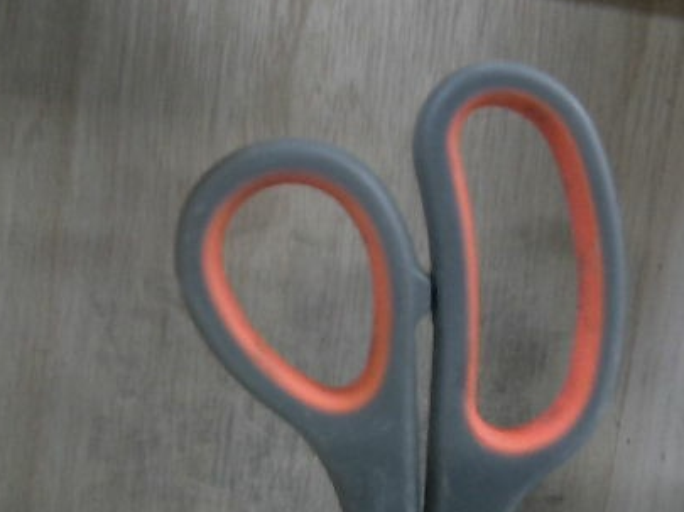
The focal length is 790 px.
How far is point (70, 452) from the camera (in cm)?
20.1
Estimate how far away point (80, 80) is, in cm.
18.7
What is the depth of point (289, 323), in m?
0.203
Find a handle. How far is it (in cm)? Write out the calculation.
Position in the image: (485, 467)
Endpoints: (436, 350), (618, 346)
Apparent span = √((618 - 436)² + (350 - 346)²) = 182 px
Actual span ≈ 3.5 cm
Distance = focal length · actual span / apparent span = 790 · 3.5 / 182 = 15.2 cm
